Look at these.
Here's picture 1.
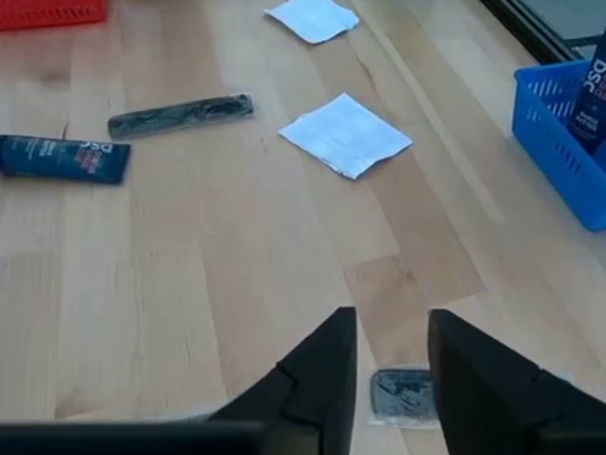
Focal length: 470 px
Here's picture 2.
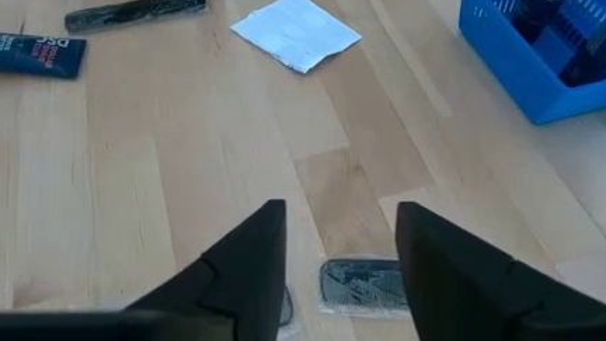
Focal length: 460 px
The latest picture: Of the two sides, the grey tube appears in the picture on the left.
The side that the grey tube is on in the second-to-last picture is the right.
